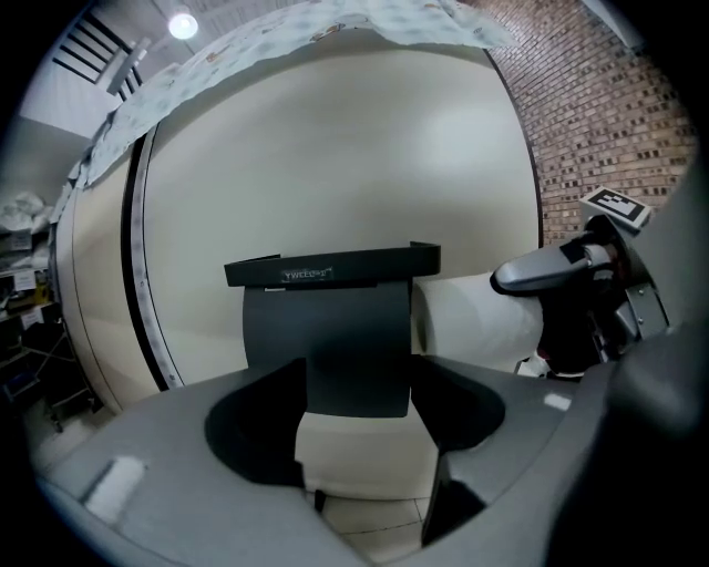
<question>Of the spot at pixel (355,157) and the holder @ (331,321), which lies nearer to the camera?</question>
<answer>the holder @ (331,321)</answer>
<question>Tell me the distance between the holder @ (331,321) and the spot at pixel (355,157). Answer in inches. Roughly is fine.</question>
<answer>about 8 inches</answer>
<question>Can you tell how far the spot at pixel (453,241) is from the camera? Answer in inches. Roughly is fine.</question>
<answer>about 8 inches</answer>
